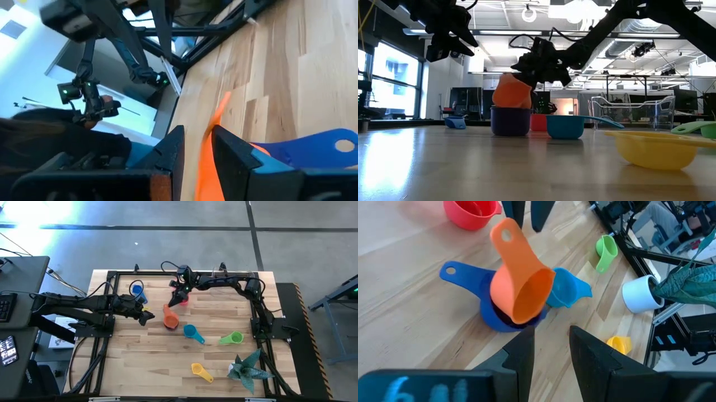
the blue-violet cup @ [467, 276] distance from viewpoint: 8.8 in
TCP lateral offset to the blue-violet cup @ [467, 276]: 3.9 in left
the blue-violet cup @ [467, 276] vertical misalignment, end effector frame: 0.4 in up
